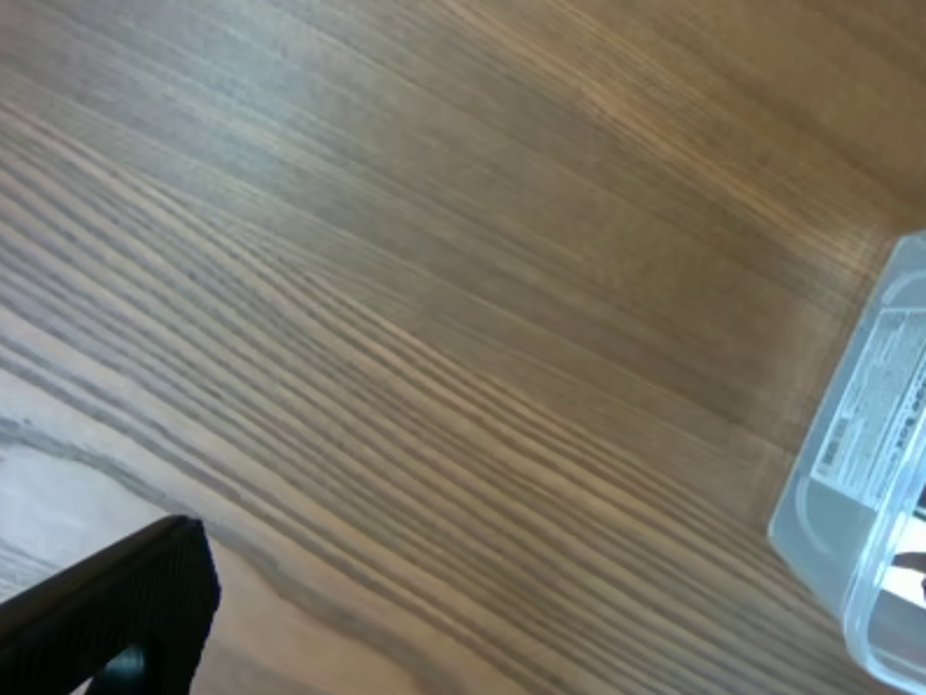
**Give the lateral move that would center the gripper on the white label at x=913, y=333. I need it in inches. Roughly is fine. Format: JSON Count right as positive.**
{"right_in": 5}

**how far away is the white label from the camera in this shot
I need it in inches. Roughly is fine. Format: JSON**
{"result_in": 12}

